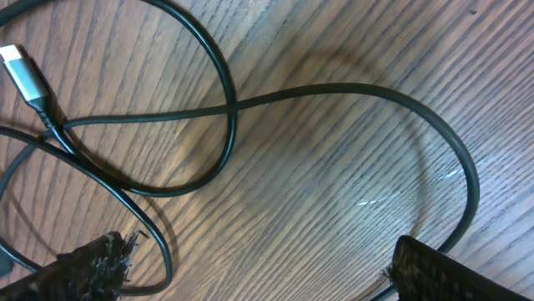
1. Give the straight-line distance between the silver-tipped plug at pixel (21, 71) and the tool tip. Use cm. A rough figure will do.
15cm.
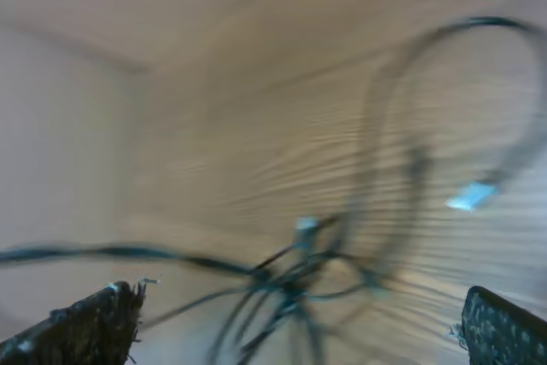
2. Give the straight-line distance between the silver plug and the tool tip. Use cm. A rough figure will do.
20cm.
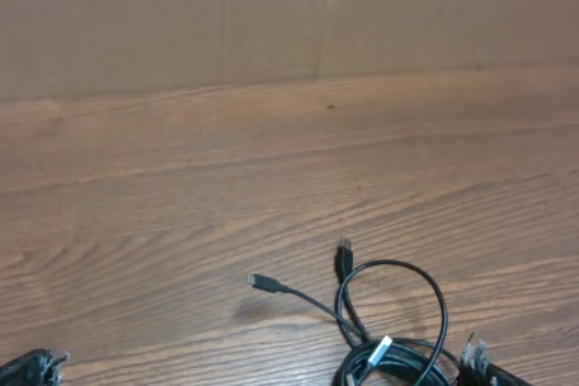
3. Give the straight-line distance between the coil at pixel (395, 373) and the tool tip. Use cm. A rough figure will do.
29cm.
